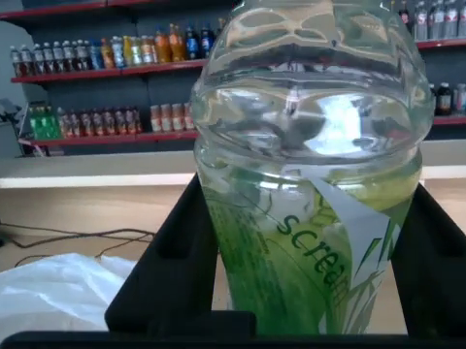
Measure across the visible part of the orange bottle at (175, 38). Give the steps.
Real span ≈ 22.4 cm
Opposite edges: (173, 24), (180, 60)
Apparent span = √((180 - 173)² + (60 - 24)²) = 37 px
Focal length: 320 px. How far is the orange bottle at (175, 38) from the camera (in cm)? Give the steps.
Distance from the camera = focal length · real span / apparent span = 320 · 22.4 / 37 = 193.7 cm
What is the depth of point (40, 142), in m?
1.92
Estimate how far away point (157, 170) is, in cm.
52.7
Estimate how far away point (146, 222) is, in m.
0.67
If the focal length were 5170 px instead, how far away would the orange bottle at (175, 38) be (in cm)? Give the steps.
Distance from the camera = focal length · real span / apparent span = 5170 · 22.4 / 37 = 3129.9 cm
